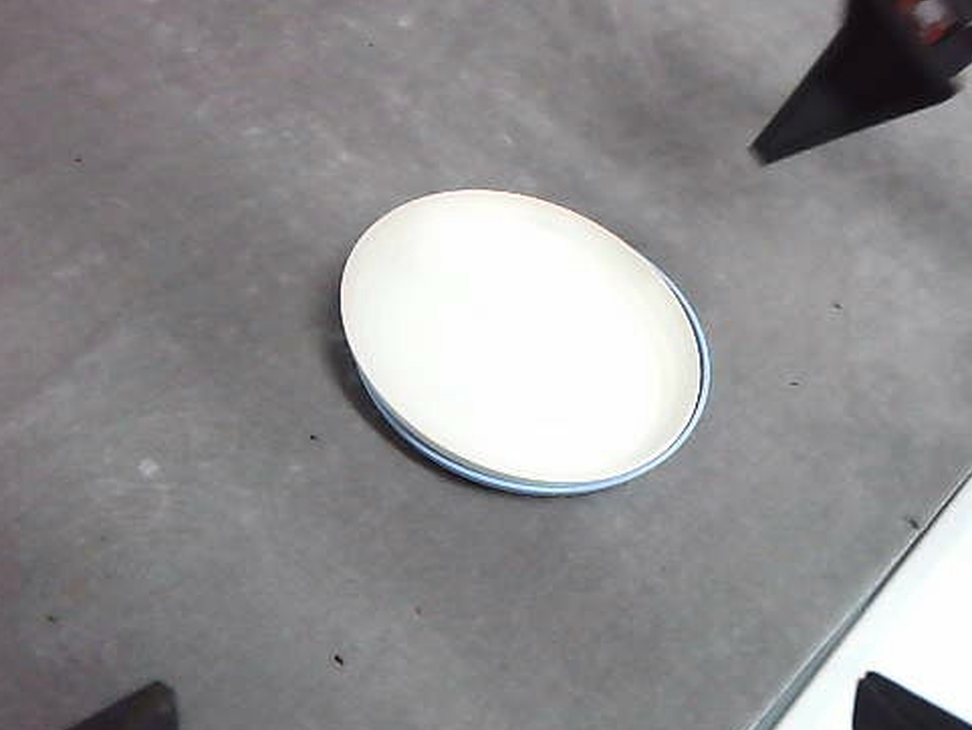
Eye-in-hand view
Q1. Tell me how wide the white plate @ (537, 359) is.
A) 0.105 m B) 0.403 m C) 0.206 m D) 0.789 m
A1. C)

